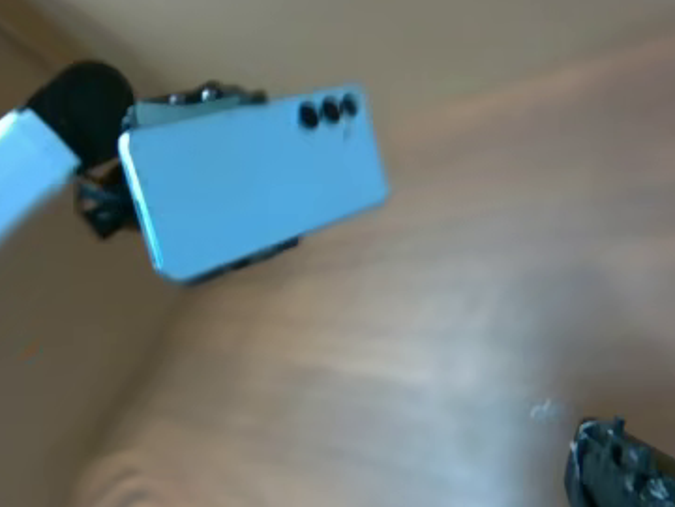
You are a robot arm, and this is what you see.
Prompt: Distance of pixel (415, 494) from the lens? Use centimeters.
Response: 49.9 centimetres

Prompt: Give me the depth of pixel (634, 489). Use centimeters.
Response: 8.4 centimetres

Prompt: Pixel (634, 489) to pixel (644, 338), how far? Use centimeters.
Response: 39.7 centimetres

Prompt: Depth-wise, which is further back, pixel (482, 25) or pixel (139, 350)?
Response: pixel (139, 350)

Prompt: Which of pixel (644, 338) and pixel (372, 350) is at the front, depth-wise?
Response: pixel (644, 338)

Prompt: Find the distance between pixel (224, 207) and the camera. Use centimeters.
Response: 29.2 centimetres

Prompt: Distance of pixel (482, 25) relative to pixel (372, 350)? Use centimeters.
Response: 37.7 centimetres

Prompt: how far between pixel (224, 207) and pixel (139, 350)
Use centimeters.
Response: 79.0 centimetres

